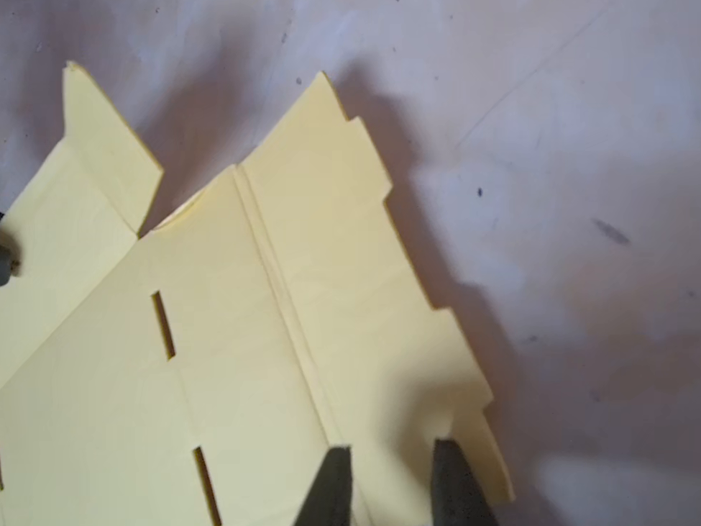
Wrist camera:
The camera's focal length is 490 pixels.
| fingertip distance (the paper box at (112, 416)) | 11 centimeters. |
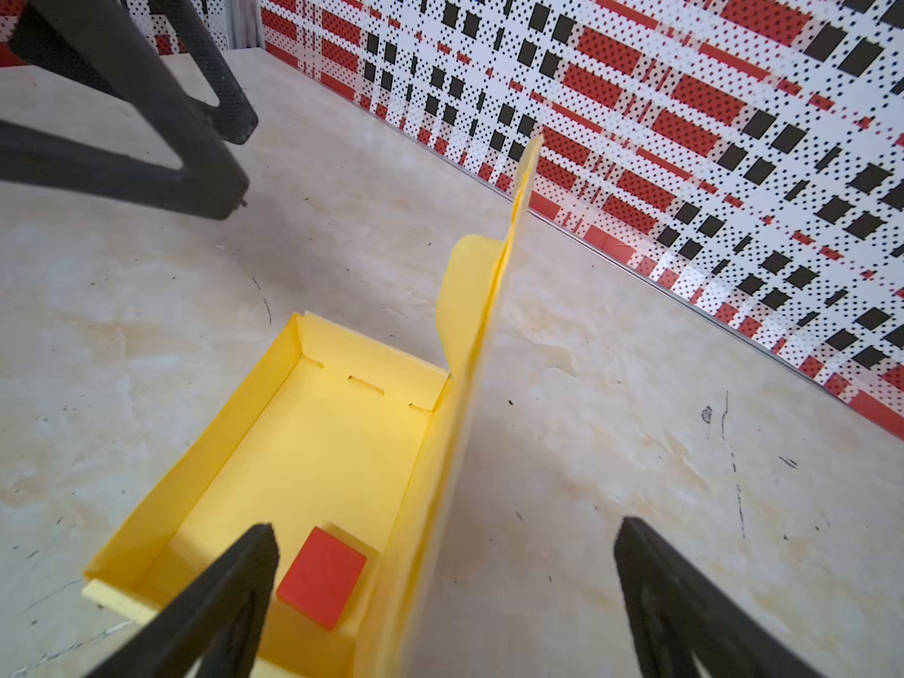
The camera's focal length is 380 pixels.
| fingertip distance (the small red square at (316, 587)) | 11 centimeters. |
